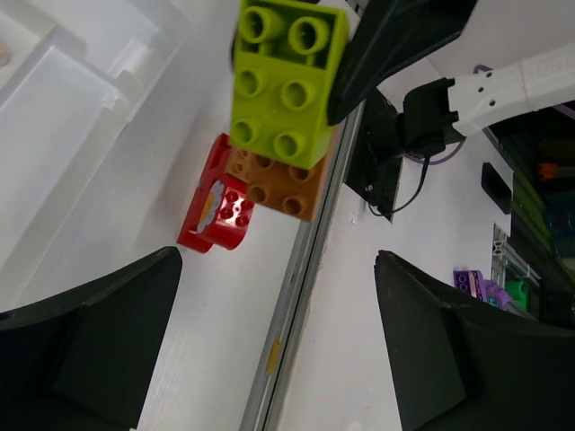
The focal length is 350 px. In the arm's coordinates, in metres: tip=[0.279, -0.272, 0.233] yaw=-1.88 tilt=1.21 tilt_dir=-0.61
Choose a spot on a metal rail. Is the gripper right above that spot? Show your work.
Metal rail: pixel (296, 314)
Spot straight below the gripper: (133, 279)
Gap right in the picture ≈ 0.198 m
Gap up in the picture ≈ -0.034 m
Picture right, in the arm's axes = (cos(yaw), sin(yaw)) = (cos(-1.88), sin(-1.88)) = (-0.304, -0.953)
Picture up, in the arm's axes = (-sin(yaw), cos(yaw)) = (0.953, -0.304)
Move = gap right × picture right + gap up × picture up = 0.198 × (-0.304, -0.953) + (-0.034) × (0.953, -0.304) = (-0.093, -0.178) m
Target = tip + move = (0.279, -0.272) + (-0.093, -0.178) = (0.186, -0.450) m
Distance to move = √((-0.093)² + (-0.178)²) = 0.201 m
Lined up (within 0.02 m)? 0.201 ≥ 0.02, so no
